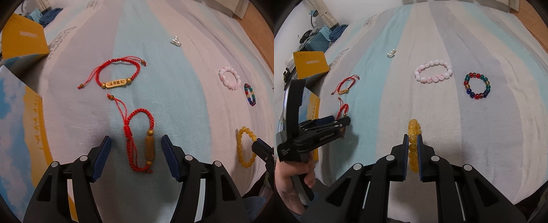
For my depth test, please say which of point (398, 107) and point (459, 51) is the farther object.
Point (459, 51)
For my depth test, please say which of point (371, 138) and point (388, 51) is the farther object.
Point (388, 51)
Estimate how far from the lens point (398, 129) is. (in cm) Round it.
18cm
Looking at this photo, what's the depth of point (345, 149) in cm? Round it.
18cm
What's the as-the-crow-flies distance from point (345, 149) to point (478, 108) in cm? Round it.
27cm
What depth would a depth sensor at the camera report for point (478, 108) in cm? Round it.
16cm
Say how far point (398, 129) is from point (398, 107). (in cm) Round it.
4cm
